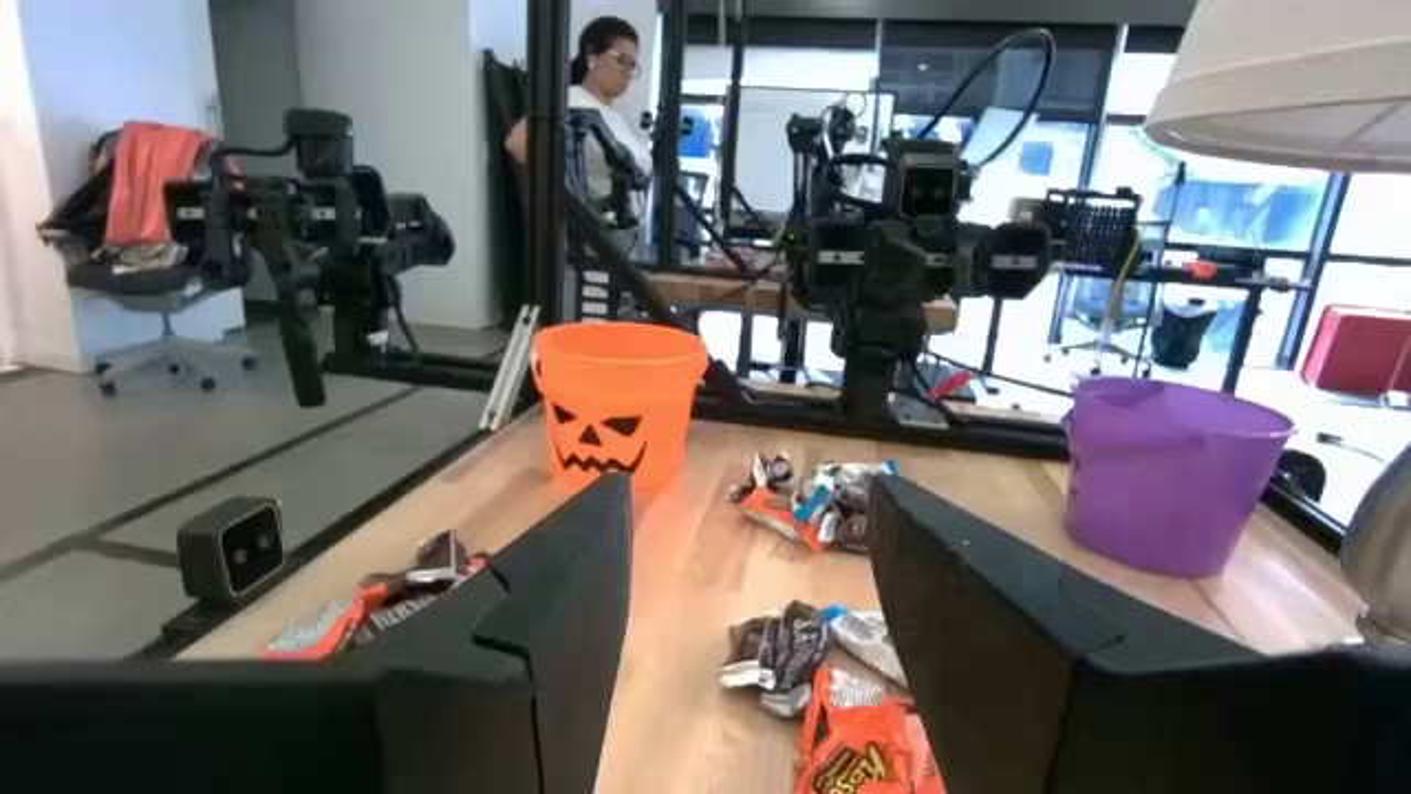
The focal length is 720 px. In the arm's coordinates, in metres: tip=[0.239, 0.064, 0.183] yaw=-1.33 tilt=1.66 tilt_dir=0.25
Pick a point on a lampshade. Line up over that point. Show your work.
Lampshade: at (1286, 95)
Where the gripper would land: below the picture
Error right in the picture ≈ 0.154 m
Error up in the picture ≈ 0.122 m
Picture right, in the arm's axes = (cos(yaw), sin(yaw)) = (cos(-1.33), sin(-1.33)) = (0.238, -0.971)
Picture up, in the arm's axes = (-sin(yaw), cos(yaw)) = (0.971, 0.238)
Move = error right × picture right + error up × picture up = 0.154 × (0.238, -0.971) + 0.122 × (0.971, 0.238) = (0.155, -0.120) m
Target = tip + move = (0.239, 0.064) + (0.155, -0.120) = (0.394, -0.056) m
Distance to move = √(0.155² + (-0.120)²) = 0.196 m
Lined up already (within 0.02 m)? 0.196 ≥ 0.02, so no
